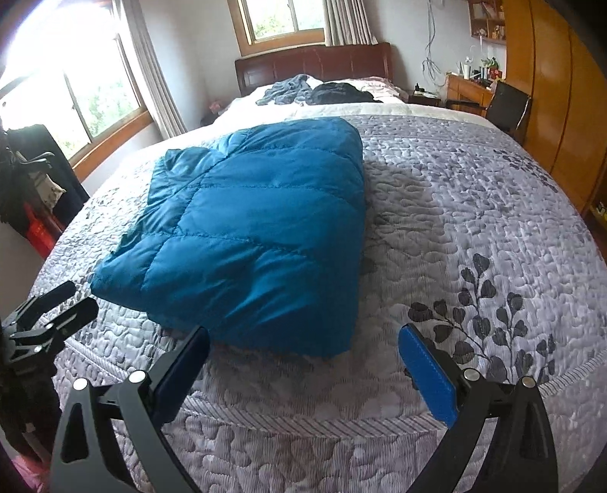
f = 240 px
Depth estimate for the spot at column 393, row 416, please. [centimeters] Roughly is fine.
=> 14 centimetres
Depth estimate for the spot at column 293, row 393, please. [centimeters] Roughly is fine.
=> 17 centimetres
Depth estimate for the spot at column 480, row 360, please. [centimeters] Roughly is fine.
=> 15 centimetres
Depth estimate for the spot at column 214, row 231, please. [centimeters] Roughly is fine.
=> 14 centimetres
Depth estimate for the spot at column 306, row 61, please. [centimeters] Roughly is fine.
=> 209 centimetres
